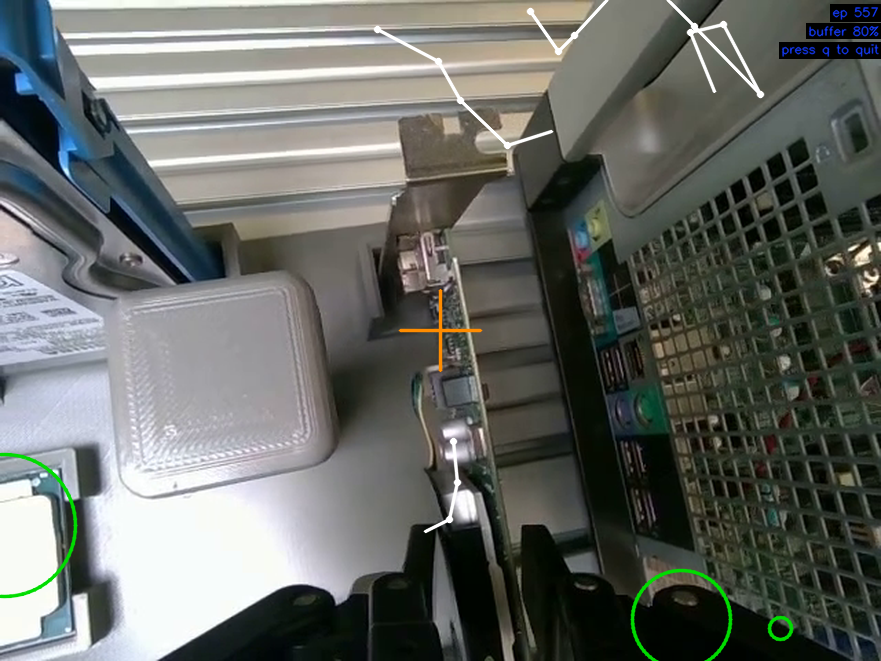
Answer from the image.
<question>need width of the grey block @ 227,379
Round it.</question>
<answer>Roughly 1 inch</answer>
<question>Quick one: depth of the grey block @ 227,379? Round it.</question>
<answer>Roughly 3 inches</answer>
